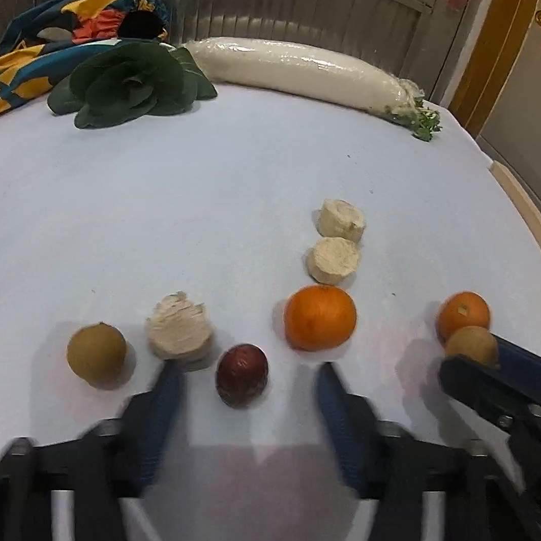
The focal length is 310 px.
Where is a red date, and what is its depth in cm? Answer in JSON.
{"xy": [241, 375], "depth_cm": 10.7}
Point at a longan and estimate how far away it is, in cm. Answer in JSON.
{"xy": [471, 346], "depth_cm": 11.1}
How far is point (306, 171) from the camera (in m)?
0.227
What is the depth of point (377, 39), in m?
0.408
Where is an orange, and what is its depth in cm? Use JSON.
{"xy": [320, 318], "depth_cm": 12.2}
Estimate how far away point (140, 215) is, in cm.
17.6
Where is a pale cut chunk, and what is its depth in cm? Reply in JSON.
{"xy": [180, 329], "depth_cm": 12.0}
